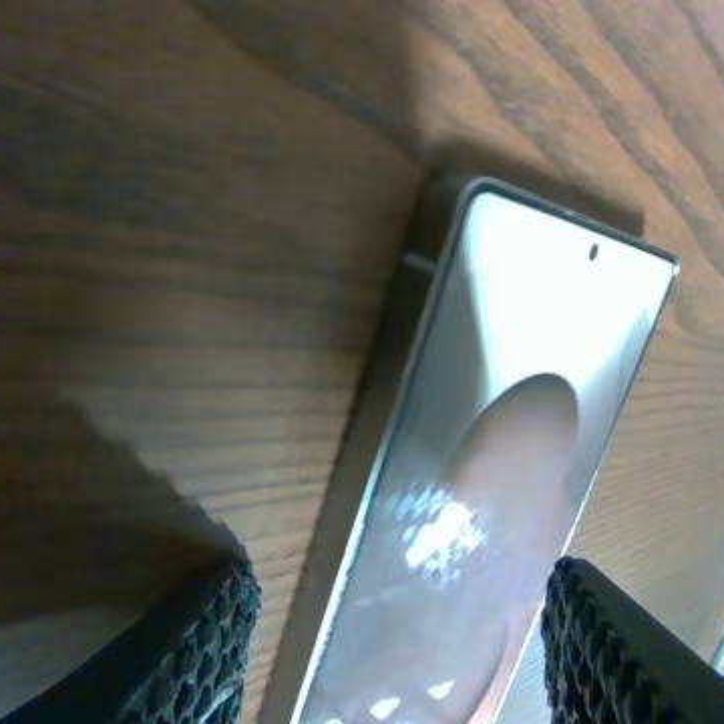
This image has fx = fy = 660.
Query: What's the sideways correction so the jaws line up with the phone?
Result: 2.3 cm to the right
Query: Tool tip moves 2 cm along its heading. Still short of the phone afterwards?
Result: yes
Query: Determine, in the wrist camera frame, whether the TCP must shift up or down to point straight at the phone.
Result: up
